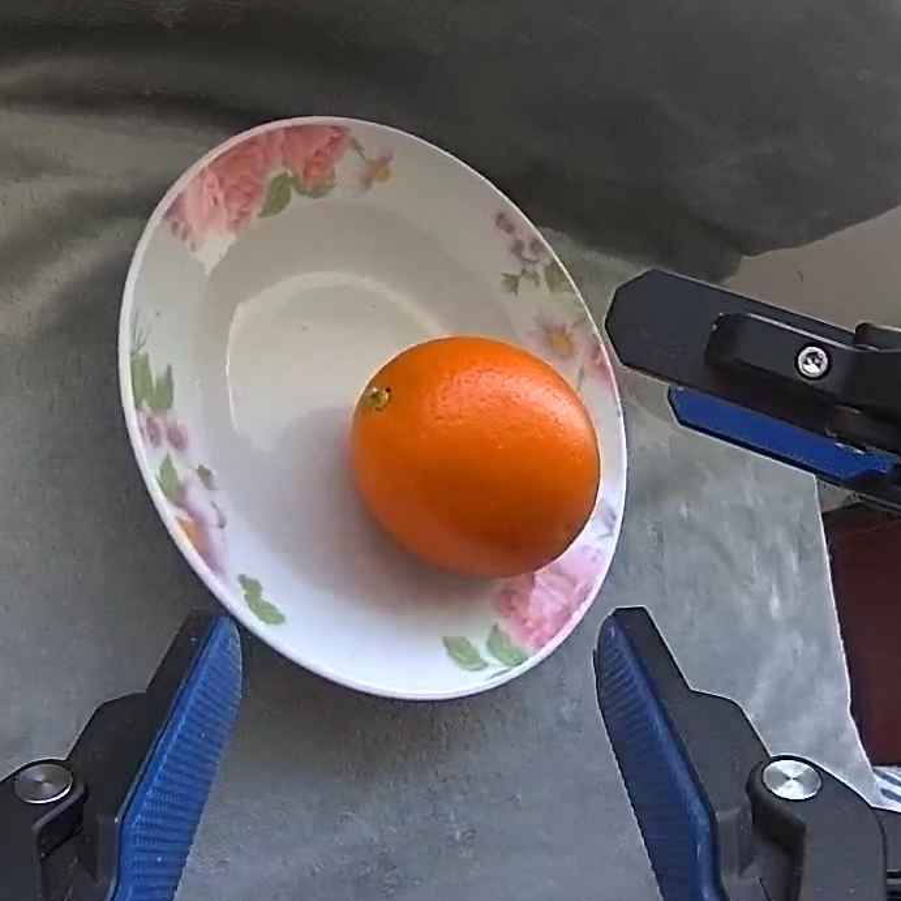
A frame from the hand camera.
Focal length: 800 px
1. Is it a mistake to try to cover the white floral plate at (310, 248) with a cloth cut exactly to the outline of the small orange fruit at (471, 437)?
Yes
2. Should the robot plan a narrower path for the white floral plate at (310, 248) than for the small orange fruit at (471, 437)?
No
